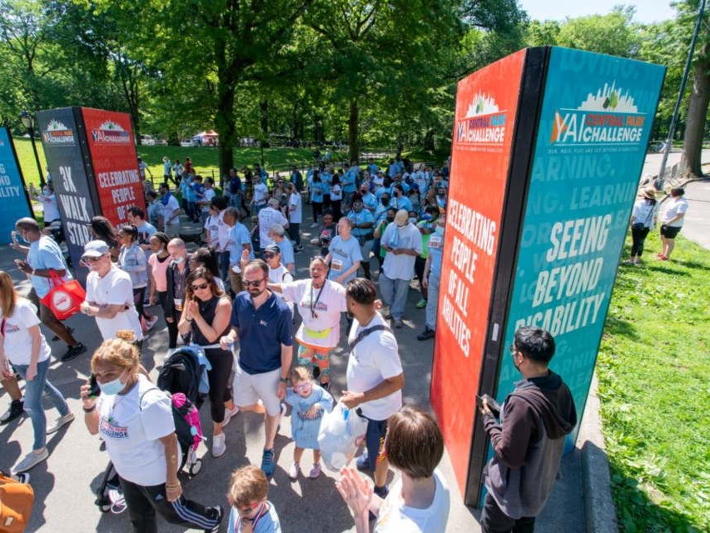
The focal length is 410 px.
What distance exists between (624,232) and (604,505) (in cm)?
223

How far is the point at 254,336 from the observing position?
3643 mm

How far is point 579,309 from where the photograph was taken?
3.55m

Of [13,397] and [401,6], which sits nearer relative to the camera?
[13,397]

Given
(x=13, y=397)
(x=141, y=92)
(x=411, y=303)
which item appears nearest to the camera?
(x=13, y=397)

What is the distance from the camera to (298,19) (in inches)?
626

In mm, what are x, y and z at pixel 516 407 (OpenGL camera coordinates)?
(932, -816, -2419)

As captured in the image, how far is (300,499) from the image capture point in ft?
12.1

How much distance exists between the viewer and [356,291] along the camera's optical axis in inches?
124

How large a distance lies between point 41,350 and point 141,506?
2.15 metres

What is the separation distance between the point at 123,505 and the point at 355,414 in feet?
7.08

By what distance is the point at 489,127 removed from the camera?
3.14 metres

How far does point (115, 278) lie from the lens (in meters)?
4.36

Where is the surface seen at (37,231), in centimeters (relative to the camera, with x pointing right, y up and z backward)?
(-437, 49, -547)

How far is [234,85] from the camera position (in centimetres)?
1592

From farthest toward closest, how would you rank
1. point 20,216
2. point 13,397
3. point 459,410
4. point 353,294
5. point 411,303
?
point 20,216, point 411,303, point 13,397, point 459,410, point 353,294

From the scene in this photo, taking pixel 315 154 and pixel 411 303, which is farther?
pixel 315 154

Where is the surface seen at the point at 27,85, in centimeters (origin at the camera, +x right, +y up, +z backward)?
(-2755, 1525, -3342)

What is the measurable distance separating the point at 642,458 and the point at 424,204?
9.29m

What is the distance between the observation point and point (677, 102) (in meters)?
16.9

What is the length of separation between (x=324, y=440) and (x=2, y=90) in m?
45.1

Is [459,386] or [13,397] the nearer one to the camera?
[459,386]

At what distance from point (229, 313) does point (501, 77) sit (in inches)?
116
